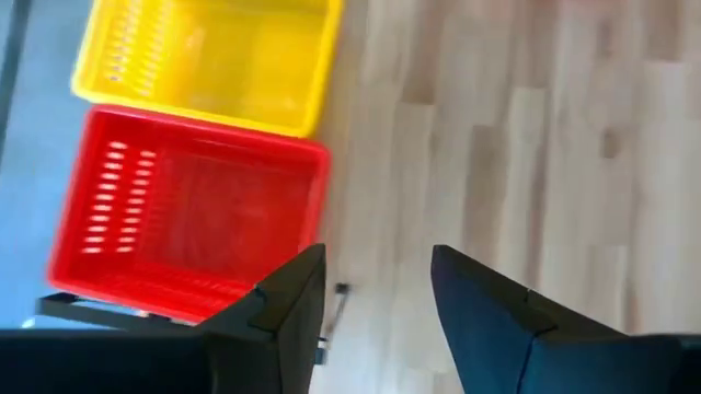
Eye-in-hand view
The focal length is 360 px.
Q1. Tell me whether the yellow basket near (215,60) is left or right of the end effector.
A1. left

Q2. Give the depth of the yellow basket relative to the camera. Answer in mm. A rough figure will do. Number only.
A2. 397

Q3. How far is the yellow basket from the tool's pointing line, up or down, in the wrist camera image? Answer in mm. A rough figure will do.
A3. up: 68

